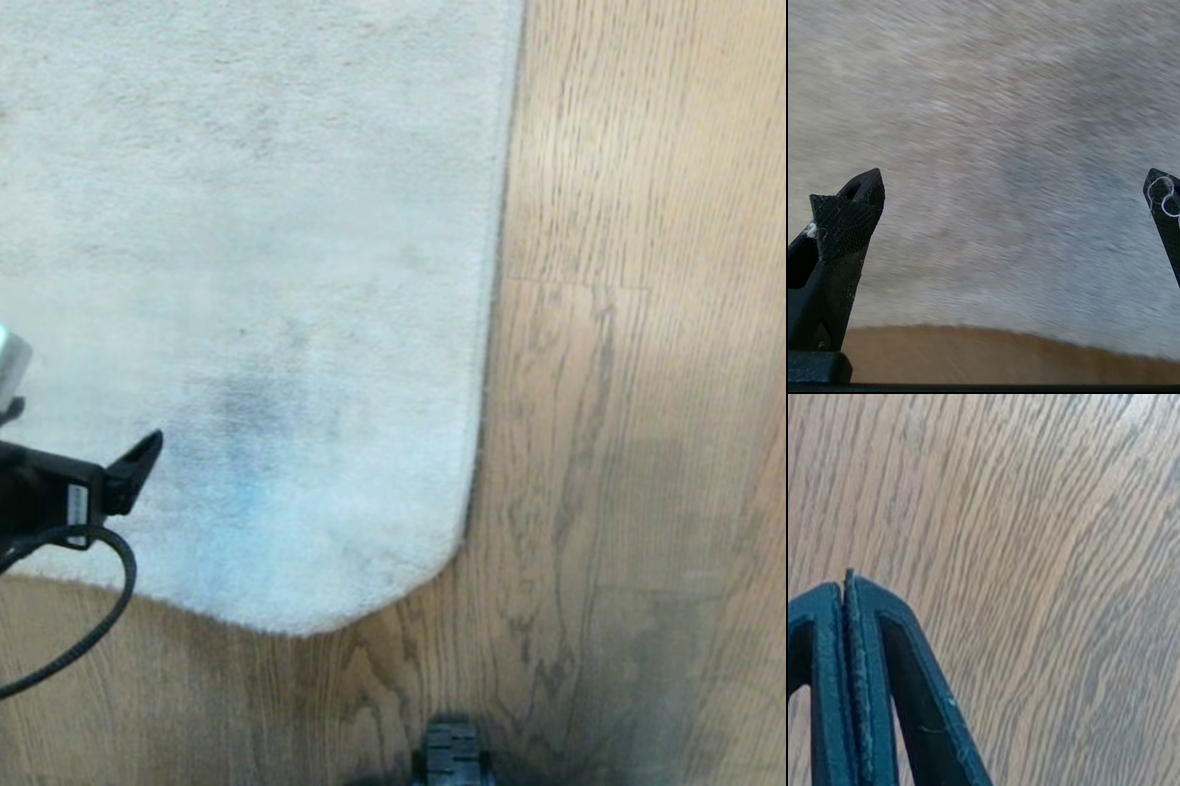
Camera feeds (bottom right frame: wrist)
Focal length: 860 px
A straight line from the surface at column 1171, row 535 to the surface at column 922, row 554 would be 122 millimetres long.
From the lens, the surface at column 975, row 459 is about 425 millimetres away.
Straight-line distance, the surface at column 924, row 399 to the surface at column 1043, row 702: 171 millimetres.
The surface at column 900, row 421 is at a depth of 412 millimetres.
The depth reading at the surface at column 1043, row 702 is 472 millimetres.
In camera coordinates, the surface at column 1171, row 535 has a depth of 457 millimetres.
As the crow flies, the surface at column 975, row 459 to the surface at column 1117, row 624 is 115 millimetres.
